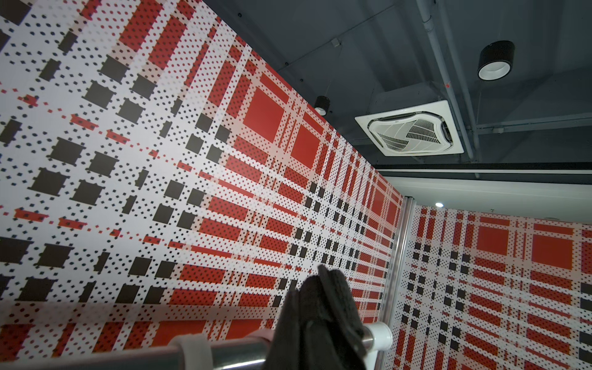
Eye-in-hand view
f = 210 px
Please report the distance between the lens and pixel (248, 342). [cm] 13.6
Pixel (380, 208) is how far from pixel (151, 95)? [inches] 26.2
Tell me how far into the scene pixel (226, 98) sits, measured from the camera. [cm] 33.3
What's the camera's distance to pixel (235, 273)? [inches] 14.3
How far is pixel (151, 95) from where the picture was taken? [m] 0.269
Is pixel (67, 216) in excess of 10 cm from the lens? Yes
